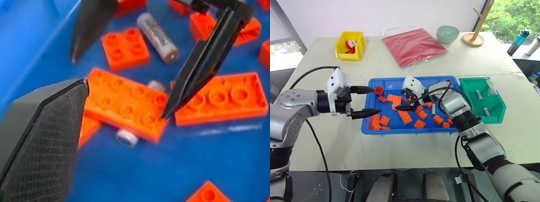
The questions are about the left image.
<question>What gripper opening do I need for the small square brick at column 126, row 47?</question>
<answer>~3.1 centimetres</answer>
